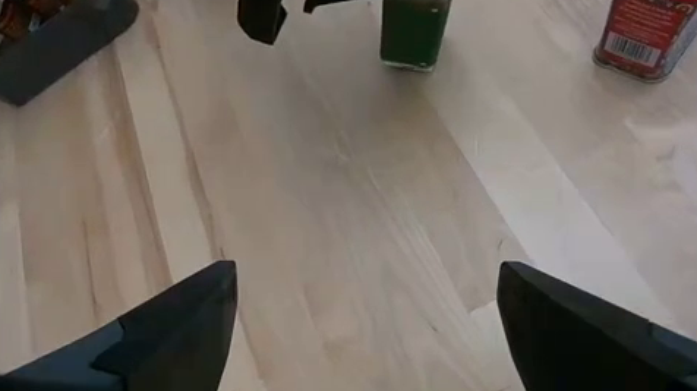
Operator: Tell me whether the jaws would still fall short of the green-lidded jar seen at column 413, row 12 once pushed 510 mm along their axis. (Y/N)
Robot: N
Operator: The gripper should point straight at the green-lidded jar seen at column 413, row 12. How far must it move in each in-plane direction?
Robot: right: 48 mm, up: 60 mm
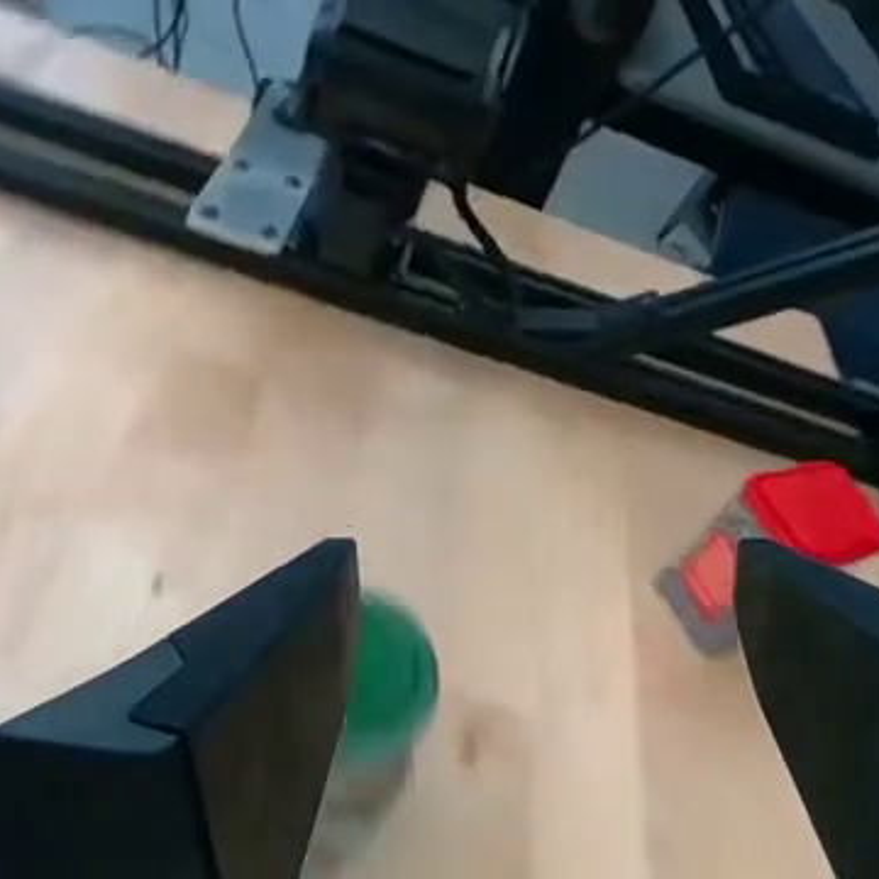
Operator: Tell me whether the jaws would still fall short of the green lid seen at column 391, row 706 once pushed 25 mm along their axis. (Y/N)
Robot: Y
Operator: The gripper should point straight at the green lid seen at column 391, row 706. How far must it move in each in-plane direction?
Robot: left: 28 mm, down: 61 mm
